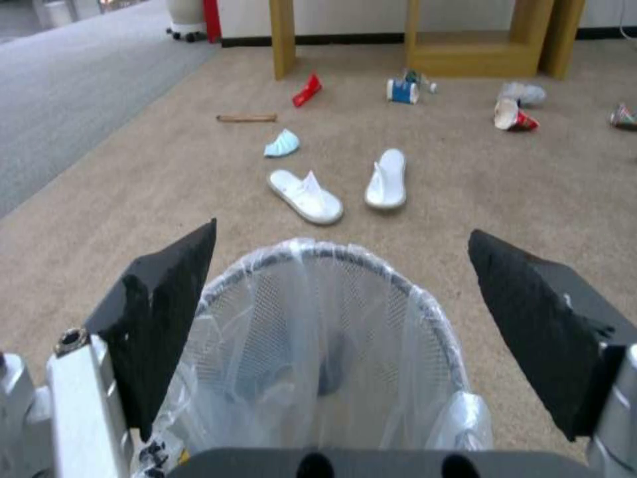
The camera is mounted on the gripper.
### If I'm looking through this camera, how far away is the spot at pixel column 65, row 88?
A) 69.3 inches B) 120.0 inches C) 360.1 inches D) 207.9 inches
A

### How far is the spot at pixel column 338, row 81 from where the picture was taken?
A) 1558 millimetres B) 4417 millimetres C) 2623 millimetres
A

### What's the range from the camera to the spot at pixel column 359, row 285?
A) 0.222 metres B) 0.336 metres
B

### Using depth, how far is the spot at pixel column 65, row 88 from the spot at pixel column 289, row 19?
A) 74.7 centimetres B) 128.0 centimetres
B

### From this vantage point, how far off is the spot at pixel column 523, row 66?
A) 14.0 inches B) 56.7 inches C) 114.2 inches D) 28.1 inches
B

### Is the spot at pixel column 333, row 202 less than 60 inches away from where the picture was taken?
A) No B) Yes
B

